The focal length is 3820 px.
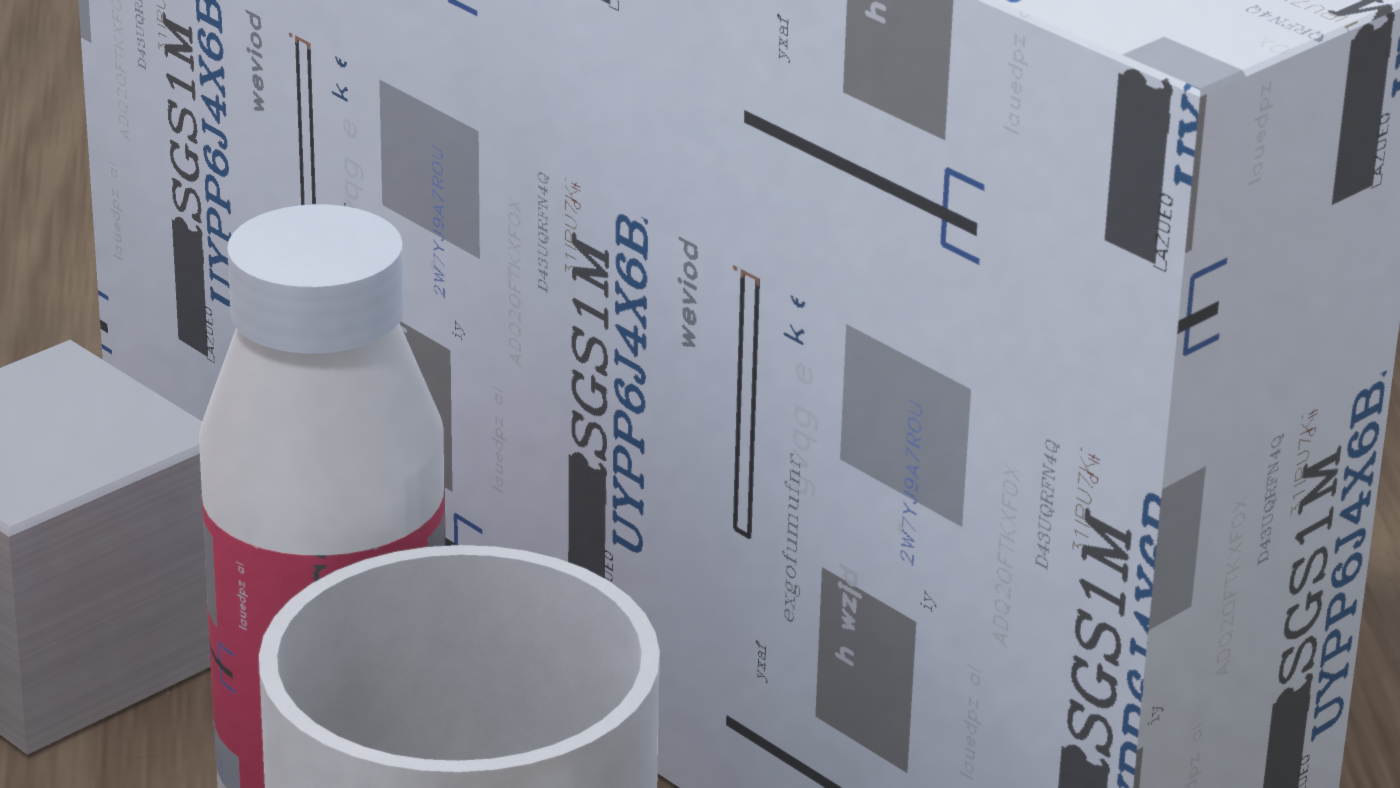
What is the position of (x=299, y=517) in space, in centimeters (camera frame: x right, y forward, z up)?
(-6.9, 66.2, -2.1)

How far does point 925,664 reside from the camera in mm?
663

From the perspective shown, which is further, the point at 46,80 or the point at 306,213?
the point at 46,80

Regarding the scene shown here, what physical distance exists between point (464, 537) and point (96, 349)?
15.3 centimetres

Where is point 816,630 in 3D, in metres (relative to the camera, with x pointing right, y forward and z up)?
(0.021, 0.682, -0.042)

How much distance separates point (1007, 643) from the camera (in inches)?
25.37

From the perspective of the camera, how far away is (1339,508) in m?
0.645

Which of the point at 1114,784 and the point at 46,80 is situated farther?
the point at 46,80

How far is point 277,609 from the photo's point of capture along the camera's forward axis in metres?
0.673

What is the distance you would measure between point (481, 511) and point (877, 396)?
0.127m

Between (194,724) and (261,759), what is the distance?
6.0 centimetres

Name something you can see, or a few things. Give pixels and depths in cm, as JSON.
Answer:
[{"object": "cube", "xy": [94, 545], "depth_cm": 72.8}]

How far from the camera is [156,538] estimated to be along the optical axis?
2.423ft

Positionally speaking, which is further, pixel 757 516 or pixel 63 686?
pixel 63 686

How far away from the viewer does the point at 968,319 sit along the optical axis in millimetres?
624

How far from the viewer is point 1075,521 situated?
0.621 meters

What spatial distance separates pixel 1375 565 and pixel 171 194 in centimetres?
26.4

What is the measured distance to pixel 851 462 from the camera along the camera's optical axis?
65.9 centimetres
